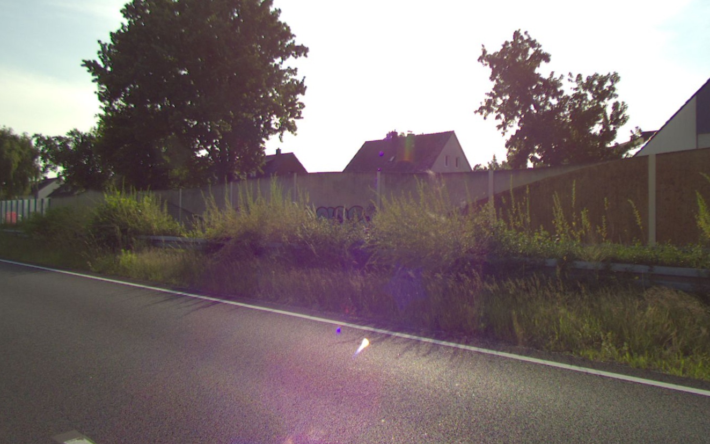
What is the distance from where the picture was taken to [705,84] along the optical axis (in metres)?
33.8

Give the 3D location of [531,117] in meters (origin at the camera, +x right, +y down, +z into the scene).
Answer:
(7.38, -4.27, 22.17)

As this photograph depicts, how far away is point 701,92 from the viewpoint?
112 ft

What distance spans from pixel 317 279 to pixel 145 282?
15.3 feet

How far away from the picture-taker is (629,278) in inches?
279

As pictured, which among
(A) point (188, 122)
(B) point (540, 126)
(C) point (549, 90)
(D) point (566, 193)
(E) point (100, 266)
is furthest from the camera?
(A) point (188, 122)

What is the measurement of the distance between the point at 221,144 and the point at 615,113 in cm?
3059

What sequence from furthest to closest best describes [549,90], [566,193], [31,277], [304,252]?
[549,90], [566,193], [31,277], [304,252]

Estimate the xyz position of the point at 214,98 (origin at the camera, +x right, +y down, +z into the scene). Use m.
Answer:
(-10.06, -8.64, 38.34)

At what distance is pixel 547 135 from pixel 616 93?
12.5 feet

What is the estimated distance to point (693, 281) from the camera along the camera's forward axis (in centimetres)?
670

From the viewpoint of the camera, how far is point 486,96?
76.3ft

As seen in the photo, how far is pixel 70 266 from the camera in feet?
49.6

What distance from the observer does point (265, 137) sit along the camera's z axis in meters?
39.8

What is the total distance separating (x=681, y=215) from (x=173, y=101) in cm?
3164

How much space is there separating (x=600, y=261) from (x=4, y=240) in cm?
2138

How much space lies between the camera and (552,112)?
72.4 feet

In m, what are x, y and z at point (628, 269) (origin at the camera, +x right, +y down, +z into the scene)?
(3.68, 0.63, 7.19)

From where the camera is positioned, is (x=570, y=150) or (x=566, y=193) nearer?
(x=566, y=193)

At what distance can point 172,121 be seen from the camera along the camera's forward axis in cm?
3572

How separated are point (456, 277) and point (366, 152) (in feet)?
171

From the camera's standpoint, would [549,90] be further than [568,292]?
Yes

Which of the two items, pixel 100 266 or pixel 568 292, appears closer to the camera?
pixel 568 292
